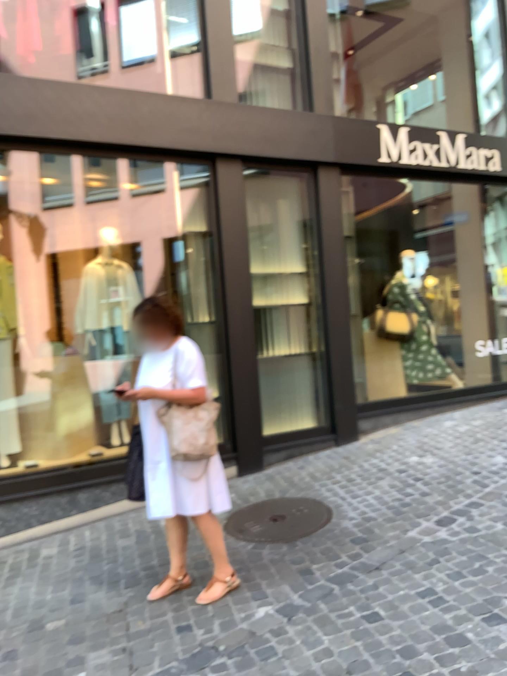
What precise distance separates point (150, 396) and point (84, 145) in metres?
2.46

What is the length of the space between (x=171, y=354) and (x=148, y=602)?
130 cm

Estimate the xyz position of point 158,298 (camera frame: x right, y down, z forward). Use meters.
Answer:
(-0.52, -0.21, 3.12)

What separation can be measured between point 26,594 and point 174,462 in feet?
4.30

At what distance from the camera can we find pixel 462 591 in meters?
2.62

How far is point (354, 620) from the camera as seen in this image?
2561 mm

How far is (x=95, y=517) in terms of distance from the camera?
429cm

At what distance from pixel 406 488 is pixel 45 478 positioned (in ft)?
8.66

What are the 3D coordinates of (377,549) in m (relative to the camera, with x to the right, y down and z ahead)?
(0.69, 1.20, 3.23)

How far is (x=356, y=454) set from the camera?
4992 mm

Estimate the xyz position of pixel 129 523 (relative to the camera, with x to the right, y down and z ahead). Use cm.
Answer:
(-90, 135, 412)

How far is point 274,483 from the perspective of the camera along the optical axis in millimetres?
4602

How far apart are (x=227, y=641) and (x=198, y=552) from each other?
88 cm

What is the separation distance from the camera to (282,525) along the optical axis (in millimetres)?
3770

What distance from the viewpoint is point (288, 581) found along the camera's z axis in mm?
3027

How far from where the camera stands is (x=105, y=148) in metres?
4.53

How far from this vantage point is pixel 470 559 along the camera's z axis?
9.54 ft
